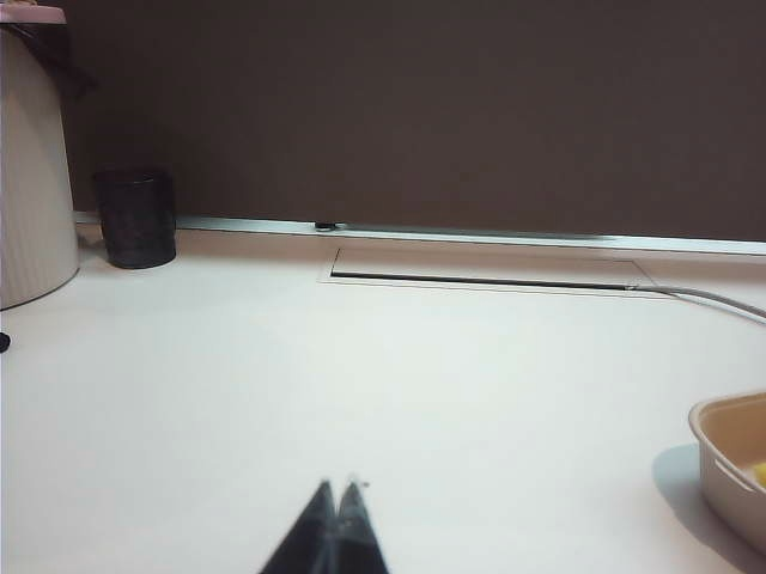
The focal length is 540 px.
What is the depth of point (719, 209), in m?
0.69
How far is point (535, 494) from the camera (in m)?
0.33
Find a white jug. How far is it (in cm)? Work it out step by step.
Position in the image: (35, 157)
Endpoints: (40, 65), (40, 297)
Size in the image = 297 - 65 = 232 px
True size ≈ 21.5 cm
Distance = focal length · true size / size in the image = 540 · 21.5 / 232 = 50.0 cm
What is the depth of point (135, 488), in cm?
32.1
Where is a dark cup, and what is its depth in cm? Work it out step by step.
Position in the image: (135, 218)
Endpoints: (132, 169), (140, 268)
Size in the image = √((140 - 132)² + (268 - 169)²) = 99 px
True size ≈ 11.3 cm
Distance = focal length · true size / size in the image = 540 · 11.3 / 99 = 61.6 cm
